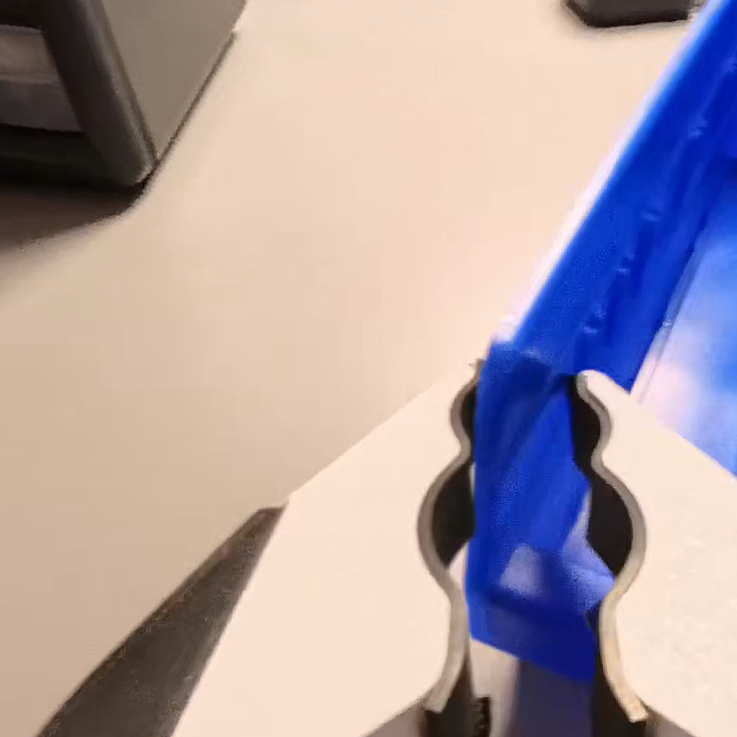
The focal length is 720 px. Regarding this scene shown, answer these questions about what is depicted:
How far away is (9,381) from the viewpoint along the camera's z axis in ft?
0.866

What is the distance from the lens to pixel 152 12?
32.1 cm

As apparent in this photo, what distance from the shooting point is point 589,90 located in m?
0.377

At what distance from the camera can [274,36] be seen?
0.426 metres

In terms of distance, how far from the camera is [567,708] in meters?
0.166

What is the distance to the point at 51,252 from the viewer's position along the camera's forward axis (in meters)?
0.309

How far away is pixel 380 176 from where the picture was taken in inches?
13.06

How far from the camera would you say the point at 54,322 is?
282 mm
